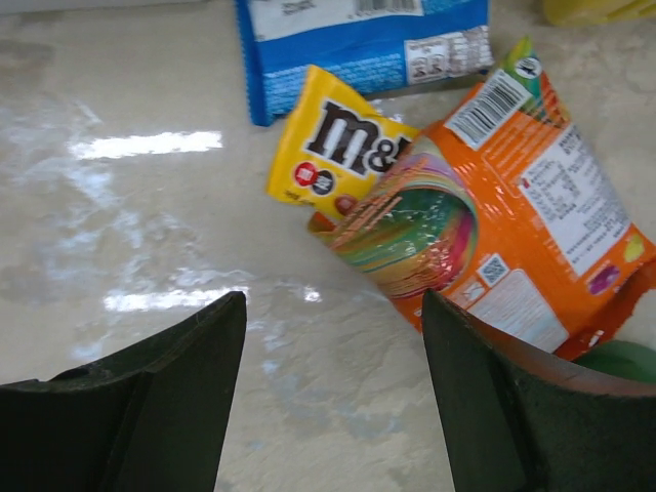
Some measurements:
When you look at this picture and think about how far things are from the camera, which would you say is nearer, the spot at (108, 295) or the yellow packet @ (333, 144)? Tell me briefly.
The yellow packet @ (333, 144) is nearer.
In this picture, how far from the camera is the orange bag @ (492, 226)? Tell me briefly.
The orange bag @ (492, 226) sits about 171 millimetres away.
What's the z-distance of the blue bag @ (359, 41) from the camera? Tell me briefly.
Maybe 182 millimetres.
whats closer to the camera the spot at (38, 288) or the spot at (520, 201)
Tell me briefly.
Going with the spot at (520, 201).
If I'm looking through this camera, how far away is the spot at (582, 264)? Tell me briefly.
Its depth is about 182 millimetres.
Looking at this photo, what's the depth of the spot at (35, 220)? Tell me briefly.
That's 226 millimetres.
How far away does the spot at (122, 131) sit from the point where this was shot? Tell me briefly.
About 216 millimetres.
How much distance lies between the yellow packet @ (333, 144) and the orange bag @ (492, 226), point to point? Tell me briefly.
That's roughly 83 millimetres.
